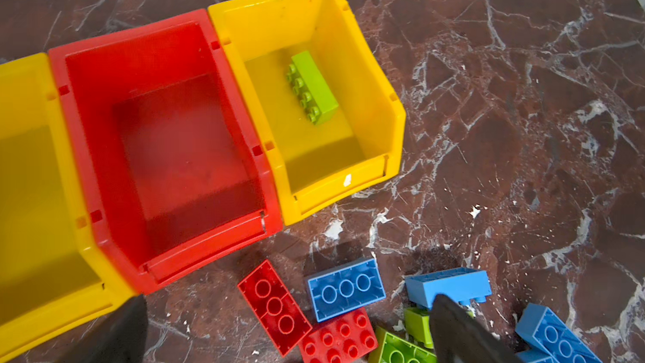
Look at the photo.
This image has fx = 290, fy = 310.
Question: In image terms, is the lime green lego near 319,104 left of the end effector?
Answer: no

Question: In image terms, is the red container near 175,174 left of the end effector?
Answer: yes

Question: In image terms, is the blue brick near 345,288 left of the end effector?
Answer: no

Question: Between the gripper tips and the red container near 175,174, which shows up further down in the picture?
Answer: The gripper tips are further down in the picture.

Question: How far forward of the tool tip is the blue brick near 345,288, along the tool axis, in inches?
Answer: 4.6 inches from the fingertips.

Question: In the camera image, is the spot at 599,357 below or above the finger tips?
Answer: The spot at 599,357 appears below the finger tips in the camera image.

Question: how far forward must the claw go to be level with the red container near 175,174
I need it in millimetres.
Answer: About 176 millimetres.

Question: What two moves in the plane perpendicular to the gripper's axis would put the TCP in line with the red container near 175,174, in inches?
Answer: Go 4.1 inches to the left and 2.3 inches down.

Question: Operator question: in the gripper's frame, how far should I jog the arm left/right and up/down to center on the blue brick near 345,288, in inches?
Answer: The in-plane displacement from the gripper axis to the blue brick near 345,288 amounts to 2.1 inches to the right and 5.2 inches down.

